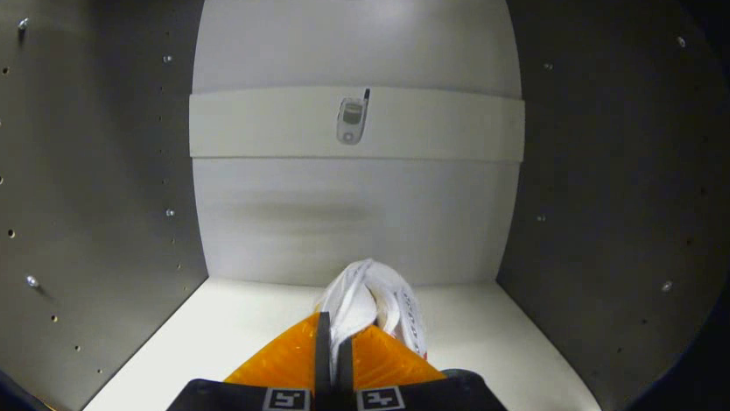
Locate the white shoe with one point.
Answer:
(374,305)

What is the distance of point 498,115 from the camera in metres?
0.255

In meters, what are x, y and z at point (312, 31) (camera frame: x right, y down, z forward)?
(-0.046, -0.192, 0.225)

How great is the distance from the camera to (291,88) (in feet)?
0.788

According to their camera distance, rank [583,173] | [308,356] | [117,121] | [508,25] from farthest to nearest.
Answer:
[508,25] > [583,173] > [117,121] > [308,356]

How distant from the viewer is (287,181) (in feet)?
0.875

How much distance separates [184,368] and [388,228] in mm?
239

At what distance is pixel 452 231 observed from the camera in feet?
0.955

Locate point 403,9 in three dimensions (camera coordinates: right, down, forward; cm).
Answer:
(4.6, -22.4, 22.2)

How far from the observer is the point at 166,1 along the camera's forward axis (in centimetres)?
14.2

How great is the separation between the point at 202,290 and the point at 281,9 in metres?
0.354

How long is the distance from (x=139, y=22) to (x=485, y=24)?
1.085ft

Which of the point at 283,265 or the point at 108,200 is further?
the point at 283,265

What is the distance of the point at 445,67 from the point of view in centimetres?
24.2

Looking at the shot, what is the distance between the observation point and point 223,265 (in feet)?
0.964

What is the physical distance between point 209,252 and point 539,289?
0.349 metres

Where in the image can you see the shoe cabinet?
(59, 195)

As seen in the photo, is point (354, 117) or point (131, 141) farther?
point (354, 117)

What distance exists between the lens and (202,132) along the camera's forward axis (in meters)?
0.246
